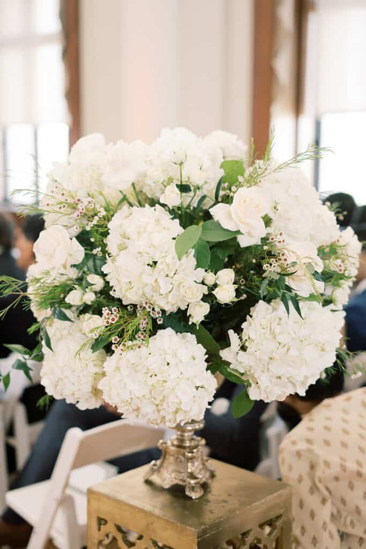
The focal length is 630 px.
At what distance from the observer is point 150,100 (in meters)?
3.26

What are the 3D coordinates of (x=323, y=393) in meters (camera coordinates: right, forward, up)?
(0.35, 1.54, -0.29)

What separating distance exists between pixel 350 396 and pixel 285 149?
204 cm

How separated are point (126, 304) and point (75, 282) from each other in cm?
10

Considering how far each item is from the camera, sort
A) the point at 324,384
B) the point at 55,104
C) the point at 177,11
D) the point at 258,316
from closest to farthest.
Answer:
1. the point at 258,316
2. the point at 324,384
3. the point at 177,11
4. the point at 55,104

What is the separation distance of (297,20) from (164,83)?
2.51ft

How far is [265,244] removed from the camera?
1037 millimetres

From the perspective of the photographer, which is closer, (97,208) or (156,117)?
(97,208)

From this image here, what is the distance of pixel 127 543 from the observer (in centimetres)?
118

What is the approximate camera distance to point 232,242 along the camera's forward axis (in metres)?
1.03

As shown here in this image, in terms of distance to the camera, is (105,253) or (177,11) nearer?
(105,253)

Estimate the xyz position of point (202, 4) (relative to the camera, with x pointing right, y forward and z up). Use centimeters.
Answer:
(10, 312, 135)

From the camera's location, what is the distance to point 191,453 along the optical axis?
1.20 meters

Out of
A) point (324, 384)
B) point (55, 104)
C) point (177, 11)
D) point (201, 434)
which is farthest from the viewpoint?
point (55, 104)

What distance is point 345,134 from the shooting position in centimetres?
323

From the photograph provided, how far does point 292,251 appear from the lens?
0.97 meters

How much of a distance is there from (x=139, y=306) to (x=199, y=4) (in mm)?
2540

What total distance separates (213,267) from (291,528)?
566 millimetres

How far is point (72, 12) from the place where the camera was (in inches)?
141

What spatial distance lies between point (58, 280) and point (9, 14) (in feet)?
13.7

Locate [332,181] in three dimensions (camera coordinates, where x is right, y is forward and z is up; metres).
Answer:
(0.79, 3.28, 0.49)

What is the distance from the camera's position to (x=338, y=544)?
1.28m

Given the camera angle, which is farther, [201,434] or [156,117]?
[156,117]
